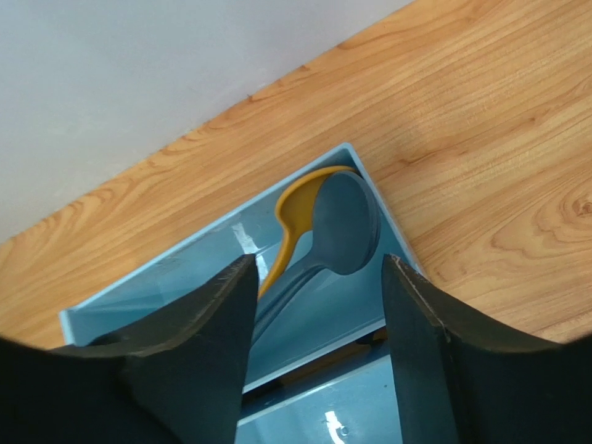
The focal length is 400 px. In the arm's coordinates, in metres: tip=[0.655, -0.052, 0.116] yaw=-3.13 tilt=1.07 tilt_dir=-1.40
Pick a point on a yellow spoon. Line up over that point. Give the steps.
Yellow spoon: at (298, 198)
Where the gripper would land: (332, 268)
Gap right in the image ~ -0.015 m
Gap up in the image ~ 0.031 m
Image right, in the arm's axes = (cos(yaw), sin(yaw)) = (cos(-3.13), sin(-3.13)) = (-1.000, -0.012)
Image up, in the arm's axes = (-sin(yaw), cos(yaw)) = (0.012, -1.000)
Move = gap right * image right + gap up * image up = -0.015 * (-1.000, -0.012) + 0.031 * (0.012, -1.000) = (0.015, -0.031) m
Target = tip + move = (0.655, -0.052) + (0.015, -0.031) = (0.670, -0.083) m
Distance to move = sqrt(0.015**2 + (-0.031)**2) = 0.034 m
Already lined up (within 0.02 m)? 0.034 >= 0.02, so no
